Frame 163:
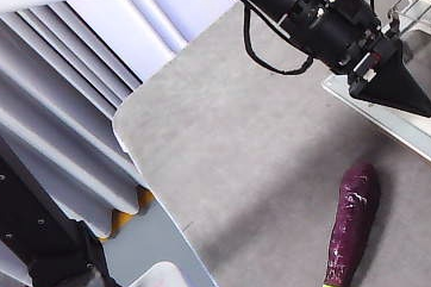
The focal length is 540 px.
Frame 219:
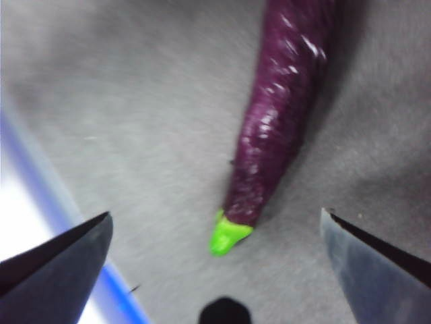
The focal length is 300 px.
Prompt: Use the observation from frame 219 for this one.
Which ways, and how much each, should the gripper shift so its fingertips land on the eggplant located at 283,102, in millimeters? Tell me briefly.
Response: The move is 31 mm to the right, 45 mm up and 36 mm forward.

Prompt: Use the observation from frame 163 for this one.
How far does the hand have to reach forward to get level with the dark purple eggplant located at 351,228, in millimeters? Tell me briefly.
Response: That'd be 379 mm.

